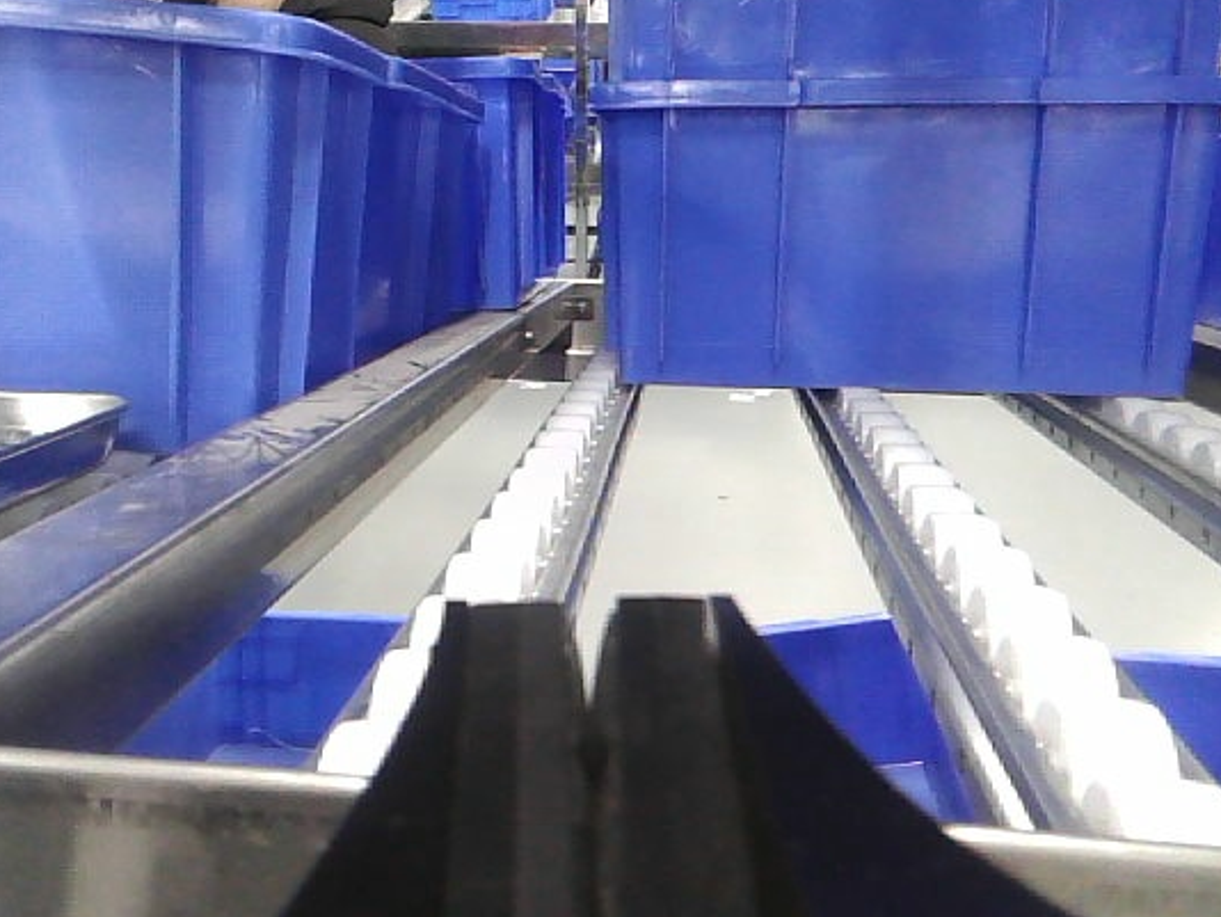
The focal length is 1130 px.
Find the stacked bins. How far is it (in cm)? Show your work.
Pixel: (913, 133)
Opposite edges: (602, 125), (1219, 125)
Apparent size = 1219 - 602 = 617 px
Real size ~ 32.1 cm
Distance = focal length * real size / apparent size = 1130 * 32.1 / 617 = 58.8 cm
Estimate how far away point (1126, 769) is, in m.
0.245
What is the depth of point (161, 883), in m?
0.161
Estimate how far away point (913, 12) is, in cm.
59.6
